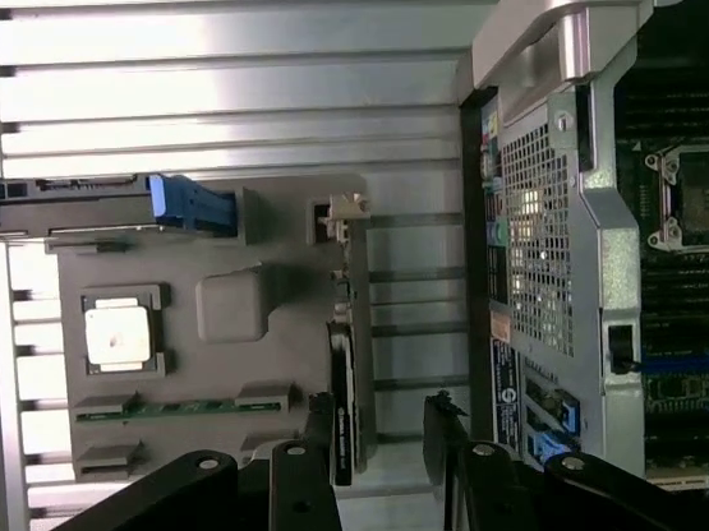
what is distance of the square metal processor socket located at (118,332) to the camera 33.7 centimetres
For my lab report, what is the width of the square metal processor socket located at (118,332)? 4.3 centimetres
